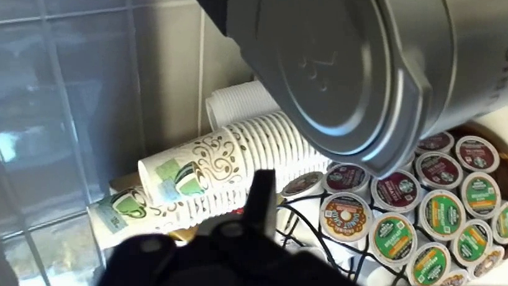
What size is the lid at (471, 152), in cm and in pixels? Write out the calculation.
Real size ~ 5.2 cm
Edges: (455, 151), (499, 156)
Apparent size = sqrt((499 - 455)**2 + (156 - 151)**2) = 44 px
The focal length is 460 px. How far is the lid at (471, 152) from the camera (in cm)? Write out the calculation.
Depth = focal length * real size / apparent size = 460 * 5.2 / 44 = 54.4 cm
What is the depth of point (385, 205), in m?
0.441
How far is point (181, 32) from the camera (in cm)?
66.6
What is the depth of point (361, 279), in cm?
42.5
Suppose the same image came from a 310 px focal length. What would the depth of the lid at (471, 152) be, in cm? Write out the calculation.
Depth = focal length * real size / apparent size = 310 * 5.2 / 44 = 36.6 cm
